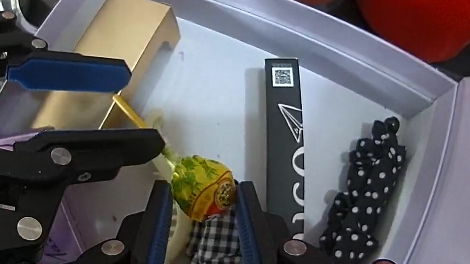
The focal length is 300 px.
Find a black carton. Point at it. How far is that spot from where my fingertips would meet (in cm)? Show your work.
Where the fingertips would meet: at (207, 192), depth ≈ 12.9 cm
Black carton: at (284, 128), depth ≈ 14.7 cm
Forward = object depth − fingertip depth = 14.7 − 12.9 = 1.8 cm
Right of the fingertips ≈ 3.9 cm
Down from the fingertips ≈ -2.7 cm
Straight-line distance = √(forward² + right² + down²) = √(1.8² + 3.9² + (-2.7)²) = 5.1 cm
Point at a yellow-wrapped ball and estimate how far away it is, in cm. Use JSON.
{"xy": [202, 187], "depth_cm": 11.1}
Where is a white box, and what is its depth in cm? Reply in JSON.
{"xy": [309, 30], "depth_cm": 14.7}
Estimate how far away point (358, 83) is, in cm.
16.1
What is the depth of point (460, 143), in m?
0.10
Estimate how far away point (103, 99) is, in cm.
15.3
